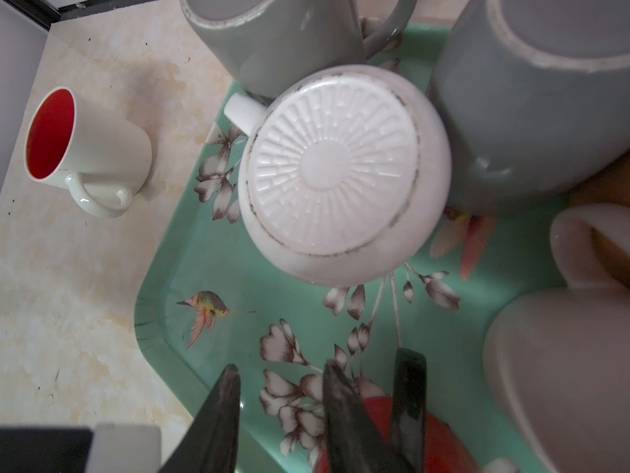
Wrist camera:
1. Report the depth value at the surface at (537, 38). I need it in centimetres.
8.0 cm
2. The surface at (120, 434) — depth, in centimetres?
7.3 cm
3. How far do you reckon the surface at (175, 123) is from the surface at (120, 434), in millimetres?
274 mm
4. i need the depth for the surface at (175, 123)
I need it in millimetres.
266 mm
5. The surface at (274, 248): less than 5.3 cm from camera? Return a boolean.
False
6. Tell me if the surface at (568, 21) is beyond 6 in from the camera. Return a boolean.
False
